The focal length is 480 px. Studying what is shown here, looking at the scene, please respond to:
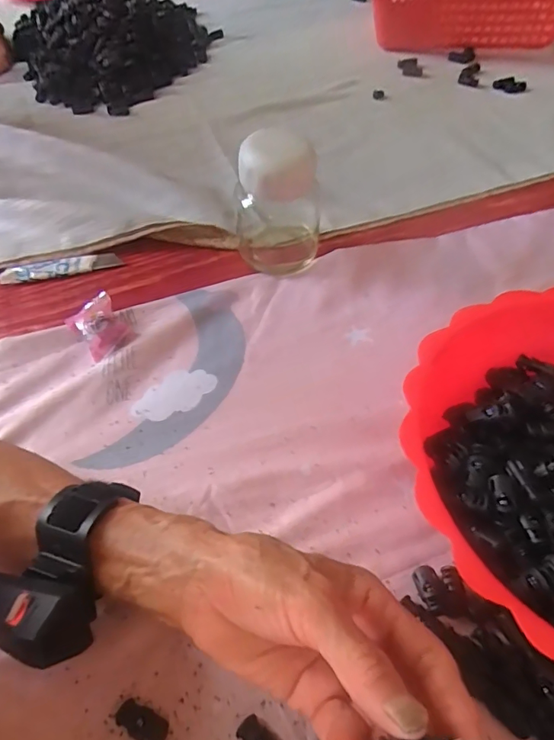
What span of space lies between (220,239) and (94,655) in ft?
1.215

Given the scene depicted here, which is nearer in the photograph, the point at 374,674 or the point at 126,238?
the point at 374,674

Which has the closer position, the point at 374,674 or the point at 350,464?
the point at 374,674

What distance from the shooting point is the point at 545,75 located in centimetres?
68.2

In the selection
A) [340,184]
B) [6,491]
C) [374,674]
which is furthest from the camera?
[340,184]

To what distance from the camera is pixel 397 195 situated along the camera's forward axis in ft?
1.697

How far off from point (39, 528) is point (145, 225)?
315 mm

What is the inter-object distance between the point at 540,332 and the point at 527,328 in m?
0.011

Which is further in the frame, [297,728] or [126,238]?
[126,238]

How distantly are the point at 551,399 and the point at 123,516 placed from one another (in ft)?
0.888

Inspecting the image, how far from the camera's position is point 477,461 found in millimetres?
272

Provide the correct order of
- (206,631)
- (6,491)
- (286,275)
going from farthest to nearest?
(286,275), (6,491), (206,631)

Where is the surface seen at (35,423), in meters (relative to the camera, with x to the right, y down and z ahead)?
(-0.186, 0.042, 0.364)

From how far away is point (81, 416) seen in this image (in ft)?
1.205

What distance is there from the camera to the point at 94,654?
26.3 cm

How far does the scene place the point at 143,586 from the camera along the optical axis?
0.767ft

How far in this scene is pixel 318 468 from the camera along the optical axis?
334 millimetres

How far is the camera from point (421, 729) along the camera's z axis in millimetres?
167

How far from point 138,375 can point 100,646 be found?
0.198 metres

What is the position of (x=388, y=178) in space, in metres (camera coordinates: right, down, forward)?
(0.119, -0.203, 0.531)

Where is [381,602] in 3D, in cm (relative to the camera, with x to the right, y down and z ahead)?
(4.9, 11.0, 22.0)

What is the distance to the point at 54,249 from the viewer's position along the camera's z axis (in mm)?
478

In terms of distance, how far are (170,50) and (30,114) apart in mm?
207
